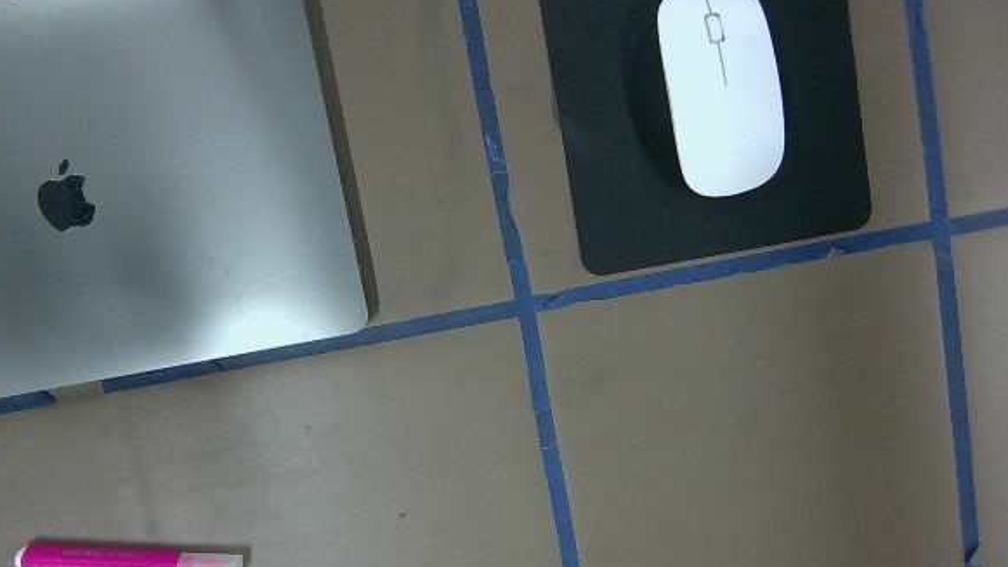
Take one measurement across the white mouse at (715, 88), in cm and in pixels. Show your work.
Real span ~ 5.7 cm
Opposite edges: (669, 96), (777, 78)
Span in pixels = sqrt((777 - 669)**2 + (96 - 78)**2) = 109 px
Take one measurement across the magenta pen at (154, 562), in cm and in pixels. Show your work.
Real span ~ 13.6 cm
Opposite edges: (16, 556), (241, 566)
Span in pixels = sqrt((241 - 16)**2 + (566 - 556)**2) = 225 px
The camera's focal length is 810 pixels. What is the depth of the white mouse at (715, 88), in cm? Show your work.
Distance = focal length * real span / span in pixels = 810 * 5.7 / 109 = 42.4 cm
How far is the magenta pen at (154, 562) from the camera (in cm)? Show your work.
Distance = focal length * real span / span in pixels = 810 * 13.6 / 225 = 49.0 cm
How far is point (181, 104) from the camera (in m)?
0.439
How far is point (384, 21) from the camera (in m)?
0.437
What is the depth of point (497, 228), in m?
0.454
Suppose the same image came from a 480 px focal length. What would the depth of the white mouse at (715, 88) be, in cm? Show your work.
Distance = focal length * real span / span in pixels = 480 * 5.7 / 109 = 25.1 cm
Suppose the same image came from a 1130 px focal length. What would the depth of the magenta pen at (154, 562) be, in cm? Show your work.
Distance = focal length * real span / span in pixels = 1130 * 13.6 / 225 = 68.3 cm
